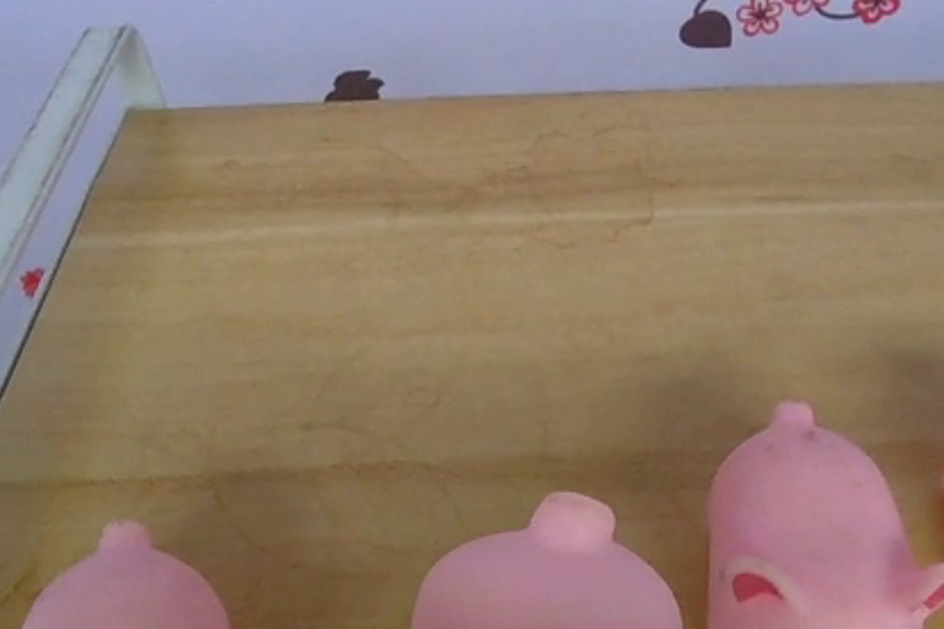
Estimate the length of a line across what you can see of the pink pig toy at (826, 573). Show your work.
True size: about 3.4 cm
Edge pixels: (711, 514), (921, 623)
Size in the image = sqrt((921 - 711)^2 + (623 - 514)^2) = 237 px
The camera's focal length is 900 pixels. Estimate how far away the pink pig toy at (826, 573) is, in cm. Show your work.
Depth = focal length * true size / size in the image = 900 * 3.4 / 237 = 12.9 cm
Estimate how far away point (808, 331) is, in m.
0.189
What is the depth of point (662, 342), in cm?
18.8
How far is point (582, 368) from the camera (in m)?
0.184
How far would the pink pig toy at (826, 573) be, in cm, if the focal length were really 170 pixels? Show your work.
Depth = focal length * true size / size in the image = 170 * 3.4 / 237 = 2.4 cm
